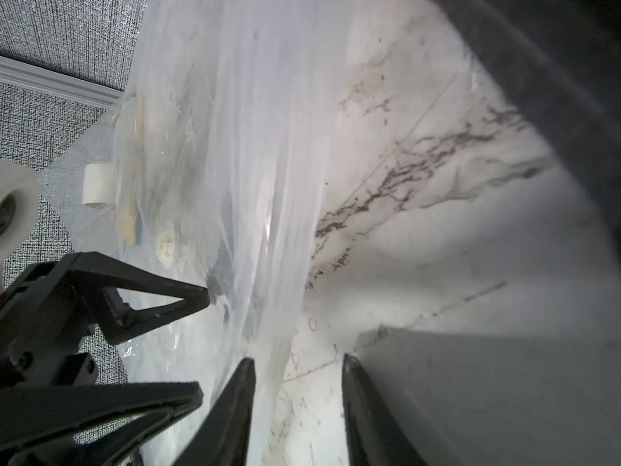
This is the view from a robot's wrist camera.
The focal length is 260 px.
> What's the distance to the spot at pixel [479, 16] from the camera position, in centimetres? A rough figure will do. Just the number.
7
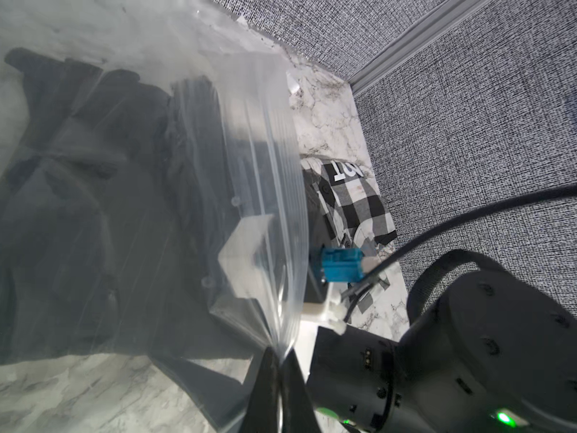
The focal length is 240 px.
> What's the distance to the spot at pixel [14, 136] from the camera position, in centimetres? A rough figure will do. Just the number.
15
